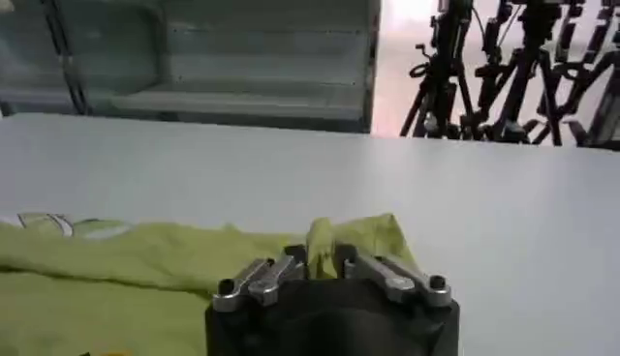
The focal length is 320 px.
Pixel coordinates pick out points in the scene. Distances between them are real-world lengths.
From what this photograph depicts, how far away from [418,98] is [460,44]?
32.2 centimetres

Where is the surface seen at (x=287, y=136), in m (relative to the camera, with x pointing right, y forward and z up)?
(-0.048, 0.575, 0.084)

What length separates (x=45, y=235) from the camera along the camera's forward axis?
0.983 ft

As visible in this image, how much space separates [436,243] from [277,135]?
1.187 feet

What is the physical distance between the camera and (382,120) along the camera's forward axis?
1.40m

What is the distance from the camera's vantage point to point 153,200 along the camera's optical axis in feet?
1.21

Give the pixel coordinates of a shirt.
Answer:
(320, 238)

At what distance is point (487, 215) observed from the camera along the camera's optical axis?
1.137 feet

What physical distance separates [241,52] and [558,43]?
3.820 feet

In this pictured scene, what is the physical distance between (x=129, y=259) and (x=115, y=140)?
362mm

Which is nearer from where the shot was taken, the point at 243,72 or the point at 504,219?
the point at 504,219

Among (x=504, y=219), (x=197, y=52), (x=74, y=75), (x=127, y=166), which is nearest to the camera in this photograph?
(x=504, y=219)

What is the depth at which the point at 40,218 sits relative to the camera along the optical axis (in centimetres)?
32.7

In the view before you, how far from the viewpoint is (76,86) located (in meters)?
1.04

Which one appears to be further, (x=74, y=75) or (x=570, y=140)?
(x=570, y=140)

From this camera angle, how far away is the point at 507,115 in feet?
3.46

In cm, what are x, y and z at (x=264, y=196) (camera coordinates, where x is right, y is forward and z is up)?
(-5.7, 37.8, -1.5)

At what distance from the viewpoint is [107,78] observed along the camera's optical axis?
1.14 m
